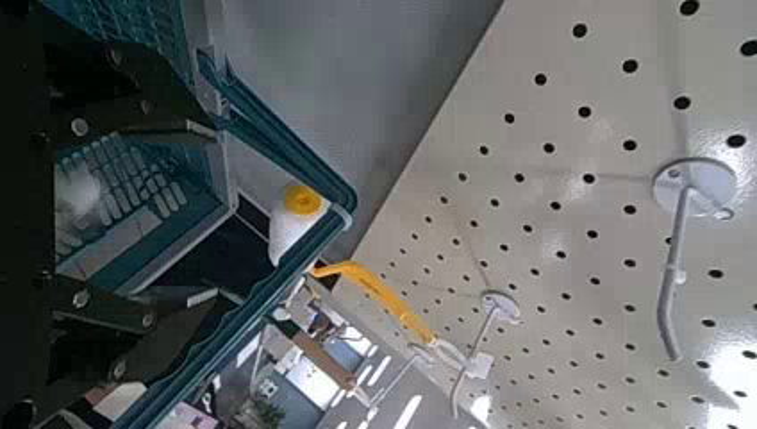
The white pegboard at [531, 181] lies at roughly 246 mm from the camera.
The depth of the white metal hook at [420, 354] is 466 mm.
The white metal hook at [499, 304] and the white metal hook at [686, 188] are 174 mm apart.
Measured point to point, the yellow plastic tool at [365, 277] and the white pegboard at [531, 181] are 142 mm apart.
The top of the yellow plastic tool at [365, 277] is 98 mm above the work surface.
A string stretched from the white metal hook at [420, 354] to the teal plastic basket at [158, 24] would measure 409 mm.
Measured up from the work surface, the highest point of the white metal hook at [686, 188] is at 115 mm.
